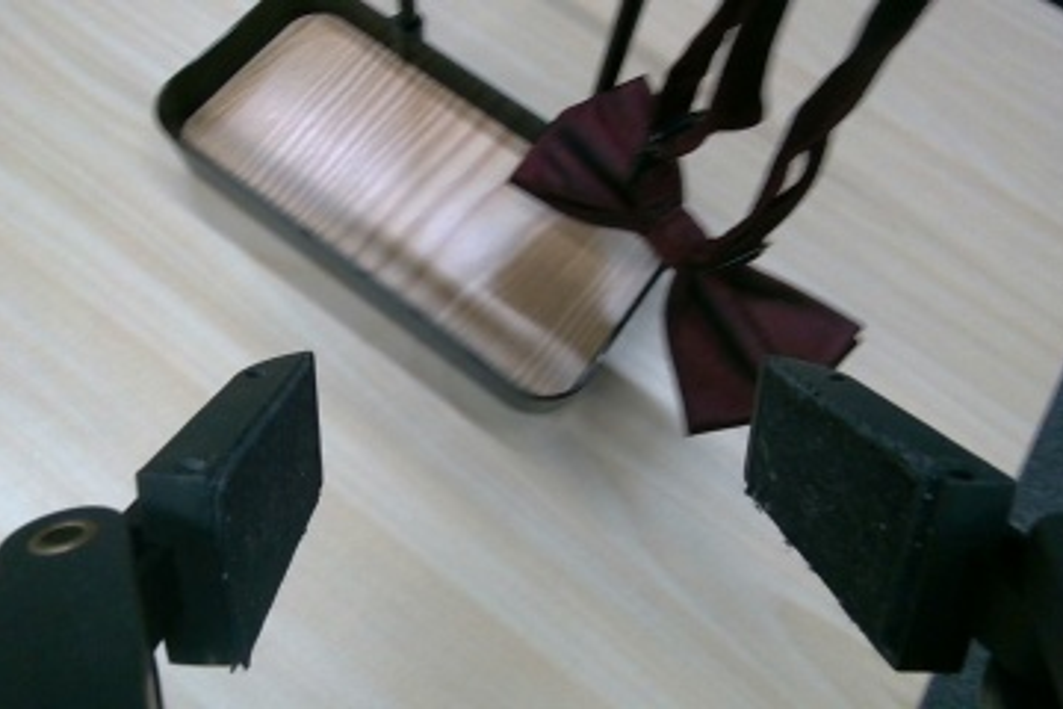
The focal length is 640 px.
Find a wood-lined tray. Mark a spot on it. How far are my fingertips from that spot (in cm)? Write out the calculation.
Where the fingertips would meet: pixel (528, 391), depth ~ 11.2 cm
Wood-lined tray: pixel (358, 140), depth ~ 27.3 cm
Ahead = object depth - fingertip depth = 27.3 - 11.2 = 16.1 cm
Right of the fingertips ~ -5.9 cm
Down from the fingertips ~ -9.7 cm
Distance = sqrt(ahead**2 + right**2 + down**2) = sqrt(16.1**2 + (-5.9)**2 + (-9.7)**2) = 19.7 cm
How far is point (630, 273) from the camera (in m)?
0.26
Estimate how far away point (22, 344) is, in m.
0.25
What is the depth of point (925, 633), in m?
0.07
